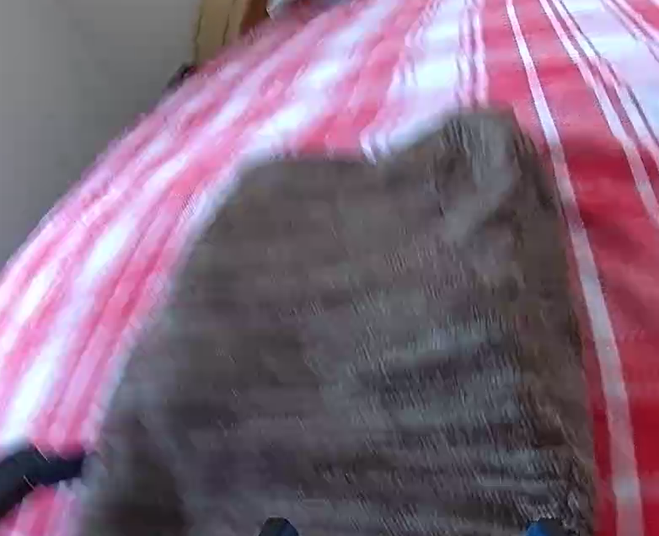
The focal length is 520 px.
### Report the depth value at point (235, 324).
I'd say 21.1 cm.

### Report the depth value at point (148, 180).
I'd say 62.6 cm.

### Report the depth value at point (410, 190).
I'd say 24.5 cm.

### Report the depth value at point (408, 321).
I'd say 17.5 cm.

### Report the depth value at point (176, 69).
I'd say 192.8 cm.

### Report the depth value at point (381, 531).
I'd say 12.7 cm.

